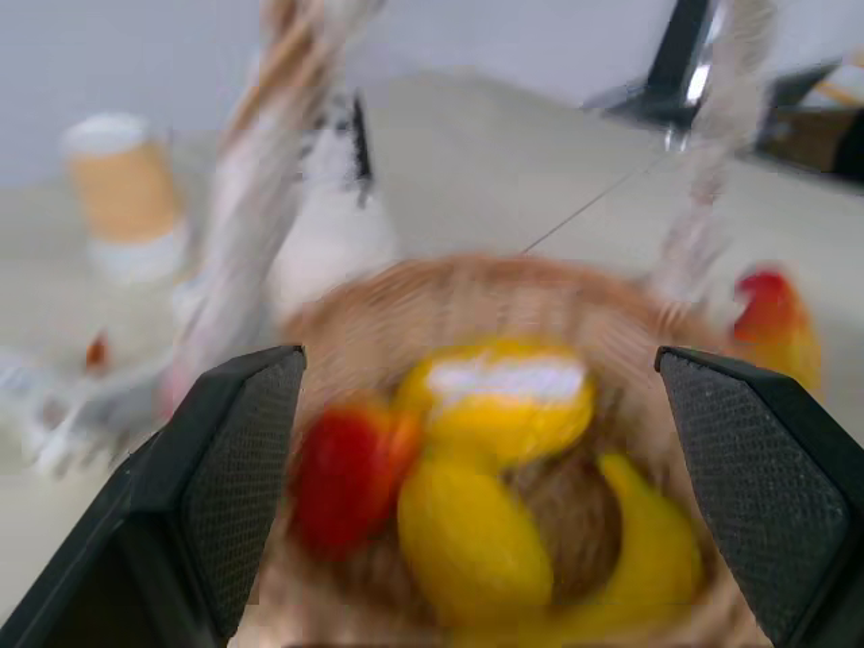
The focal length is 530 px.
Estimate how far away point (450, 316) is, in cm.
28.4
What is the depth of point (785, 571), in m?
0.067
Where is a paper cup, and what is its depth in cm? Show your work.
Position in the image: (118, 165)
Endpoints: (105, 113), (149, 280)
Apparent size = √((149 − 105)² + (280 − 113)²) = 173 px
Real size ≈ 12.2 cm
Distance = focal length × real size ÷ apparent size = 530 × 12.2 ÷ 173 = 37.4 cm
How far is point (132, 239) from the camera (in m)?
0.392
